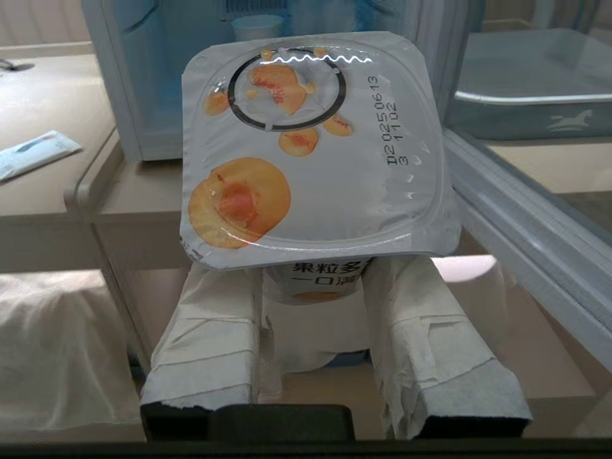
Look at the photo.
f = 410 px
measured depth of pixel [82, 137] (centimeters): 61.9
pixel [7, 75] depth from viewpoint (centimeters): 87.6
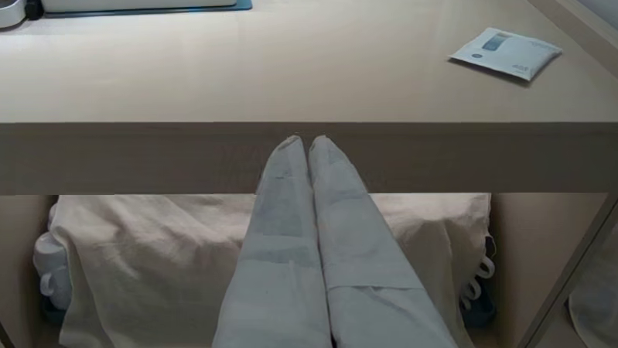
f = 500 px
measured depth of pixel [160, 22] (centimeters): 68.7
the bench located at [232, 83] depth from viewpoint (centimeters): 56.3
